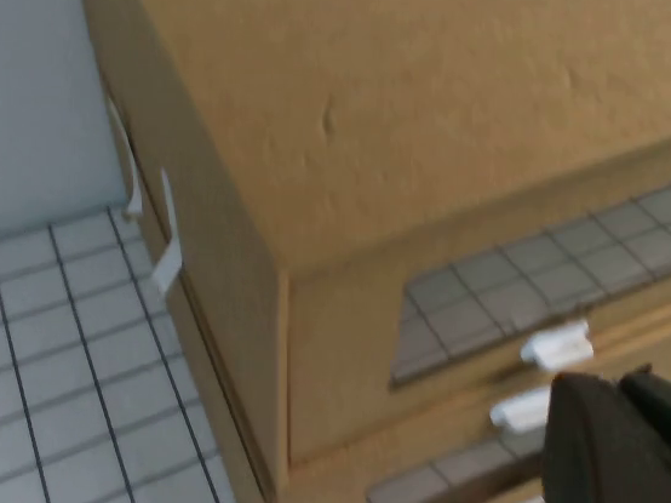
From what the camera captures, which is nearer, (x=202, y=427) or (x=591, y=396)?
(x=591, y=396)

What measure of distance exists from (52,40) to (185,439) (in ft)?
0.899

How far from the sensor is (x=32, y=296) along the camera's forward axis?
0.562 metres

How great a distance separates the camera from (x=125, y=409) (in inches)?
19.82

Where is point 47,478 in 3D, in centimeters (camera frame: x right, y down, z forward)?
(-18.4, 14.5, 47.2)

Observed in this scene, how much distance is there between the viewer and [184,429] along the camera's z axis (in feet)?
1.619

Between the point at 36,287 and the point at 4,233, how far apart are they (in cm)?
5.1

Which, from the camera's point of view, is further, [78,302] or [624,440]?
[78,302]

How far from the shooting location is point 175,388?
1.683 feet

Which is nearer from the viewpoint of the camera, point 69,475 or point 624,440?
point 624,440

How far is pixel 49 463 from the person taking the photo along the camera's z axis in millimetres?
477

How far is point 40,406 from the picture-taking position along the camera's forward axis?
504mm

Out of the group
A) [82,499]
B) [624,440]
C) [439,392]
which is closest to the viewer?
[624,440]

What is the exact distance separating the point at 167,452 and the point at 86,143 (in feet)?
0.759

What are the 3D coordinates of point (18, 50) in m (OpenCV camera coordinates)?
(-0.202, -0.129, 0.478)

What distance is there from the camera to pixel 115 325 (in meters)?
0.547

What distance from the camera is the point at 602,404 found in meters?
0.101

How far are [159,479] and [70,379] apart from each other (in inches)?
4.02

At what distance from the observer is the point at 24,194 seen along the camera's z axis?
0.552m

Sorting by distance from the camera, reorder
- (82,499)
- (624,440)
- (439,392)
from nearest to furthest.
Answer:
1. (624,440)
2. (439,392)
3. (82,499)

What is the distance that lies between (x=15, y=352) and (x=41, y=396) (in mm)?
46

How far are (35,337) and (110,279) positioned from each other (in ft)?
0.226

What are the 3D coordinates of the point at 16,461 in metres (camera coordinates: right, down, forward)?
(-0.207, 0.136, 0.479)
